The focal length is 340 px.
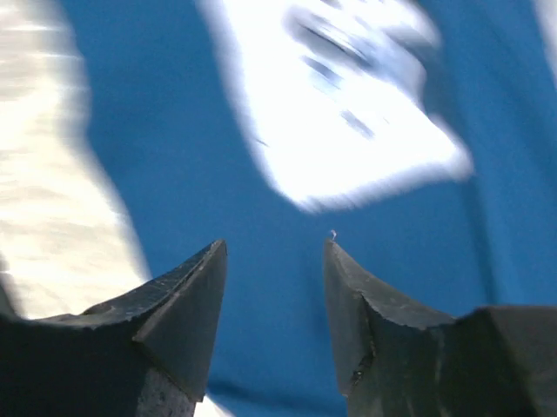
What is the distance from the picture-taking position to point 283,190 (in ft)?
0.831

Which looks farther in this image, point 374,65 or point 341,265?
point 374,65

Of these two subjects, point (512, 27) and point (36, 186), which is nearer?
point (512, 27)

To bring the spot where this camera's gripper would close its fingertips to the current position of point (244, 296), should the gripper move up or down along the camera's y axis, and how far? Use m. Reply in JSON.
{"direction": "down", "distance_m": 0.051}

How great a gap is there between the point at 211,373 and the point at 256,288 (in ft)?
0.256

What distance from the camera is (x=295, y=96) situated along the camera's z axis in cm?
24.4

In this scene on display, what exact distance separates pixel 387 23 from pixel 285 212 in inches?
5.95

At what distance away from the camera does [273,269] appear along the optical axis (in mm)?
261

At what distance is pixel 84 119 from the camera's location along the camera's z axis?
0.249 m

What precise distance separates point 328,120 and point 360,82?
0.035 meters

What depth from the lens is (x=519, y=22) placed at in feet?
0.765

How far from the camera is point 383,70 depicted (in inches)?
9.52

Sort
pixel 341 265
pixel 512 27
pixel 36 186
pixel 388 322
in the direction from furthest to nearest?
pixel 36 186 → pixel 512 27 → pixel 341 265 → pixel 388 322

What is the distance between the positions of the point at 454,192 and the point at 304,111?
0.126 metres

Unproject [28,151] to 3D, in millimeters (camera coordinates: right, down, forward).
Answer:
(-192, -41, 253)

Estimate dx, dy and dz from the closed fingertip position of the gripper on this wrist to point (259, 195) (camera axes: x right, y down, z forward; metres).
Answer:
(-0.014, -0.027, 0.105)

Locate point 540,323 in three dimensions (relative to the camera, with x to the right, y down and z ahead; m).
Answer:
(0.025, 0.011, 0.033)

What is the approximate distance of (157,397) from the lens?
0.245ft

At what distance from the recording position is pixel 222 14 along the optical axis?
23.6 cm

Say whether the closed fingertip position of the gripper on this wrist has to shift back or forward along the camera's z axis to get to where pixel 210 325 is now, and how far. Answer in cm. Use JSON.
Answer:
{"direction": "back", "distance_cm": 3.0}

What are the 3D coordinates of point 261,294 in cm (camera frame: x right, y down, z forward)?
(-1.8, 6.7, 26.3)

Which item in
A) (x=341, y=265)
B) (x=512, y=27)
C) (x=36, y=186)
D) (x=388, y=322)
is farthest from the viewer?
(x=36, y=186)

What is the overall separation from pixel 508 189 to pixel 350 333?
0.224m

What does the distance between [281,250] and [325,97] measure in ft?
0.382

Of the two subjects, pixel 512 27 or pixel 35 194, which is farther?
pixel 35 194

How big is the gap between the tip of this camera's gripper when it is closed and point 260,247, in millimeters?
111

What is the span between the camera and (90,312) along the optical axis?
75mm
